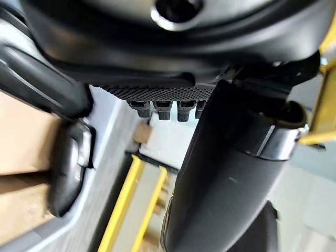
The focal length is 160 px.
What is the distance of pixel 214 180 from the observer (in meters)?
0.062

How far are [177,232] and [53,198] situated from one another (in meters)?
0.543

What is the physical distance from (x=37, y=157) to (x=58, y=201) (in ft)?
0.470

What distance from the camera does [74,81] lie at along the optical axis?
43.8 centimetres

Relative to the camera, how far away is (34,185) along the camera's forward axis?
0.420 metres

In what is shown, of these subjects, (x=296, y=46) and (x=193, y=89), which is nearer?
(x=296, y=46)

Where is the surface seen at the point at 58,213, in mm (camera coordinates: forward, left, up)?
(479, 355, -244)

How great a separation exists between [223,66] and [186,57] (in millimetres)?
13

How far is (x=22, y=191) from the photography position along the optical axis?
0.382 metres

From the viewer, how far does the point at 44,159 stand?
0.465 metres

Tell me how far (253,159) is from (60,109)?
1.731ft

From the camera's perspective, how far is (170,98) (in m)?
0.102

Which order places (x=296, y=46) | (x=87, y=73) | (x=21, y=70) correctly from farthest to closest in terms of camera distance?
(x=21, y=70) → (x=87, y=73) → (x=296, y=46)

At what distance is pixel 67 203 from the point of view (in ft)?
1.623

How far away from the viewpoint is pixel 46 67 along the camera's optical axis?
36.3 centimetres

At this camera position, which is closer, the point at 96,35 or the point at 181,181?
the point at 96,35

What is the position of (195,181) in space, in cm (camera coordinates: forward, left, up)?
(6.6, -0.8, -2.1)
